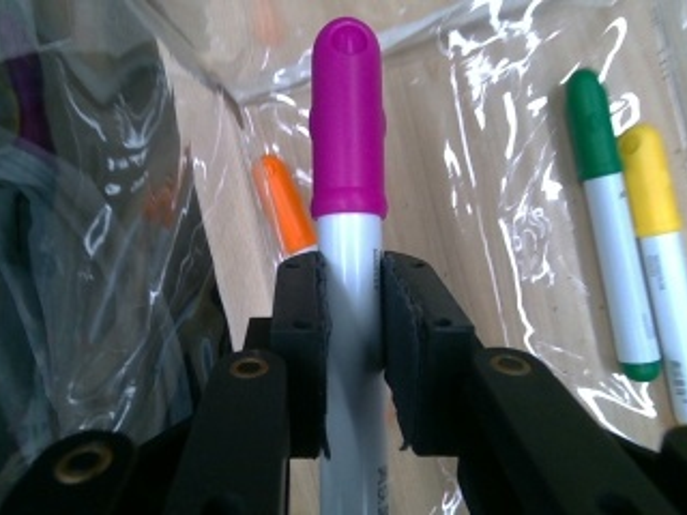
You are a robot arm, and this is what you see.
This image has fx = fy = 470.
Q1. Would a student be correct in claiming the camera is closer to the orange marker at column 282, row 204 than to the magenta cap at column 346, row 119?
A. yes
B. no
A1. B

Q2. A list of the two items meant to run from right to left was accidentally written left to right. Which item heads that mistaken list, the magenta cap at column 346, row 119 or the green marker at column 610, row 215?
A. the magenta cap
B. the green marker
A2. A

Q3. In a camera coordinate system whose z axis points into the scene, would the orange marker at column 282, row 204 sit at a higher z than the magenta cap at column 346, row 119?
A. no
B. yes
A3. B

Q4. Printed on a clear overhead transparency and flipped over, which side of the green marker at column 610, row 215 would the orange marker at column 282, row 204 show up on, right or left?
A. left
B. right
A4. B

Q5. To line the yellow marker at column 662, row 258 up horizontally with the orange marker at column 282, row 204 in the image, which way should it not slide, left or right?
A. right
B. left
A5. A

Q6. Which direction, left or right, in the image should the magenta cap at column 346, row 119 be carried to place it onto the yellow marker at column 662, row 258?
A. left
B. right
A6. B

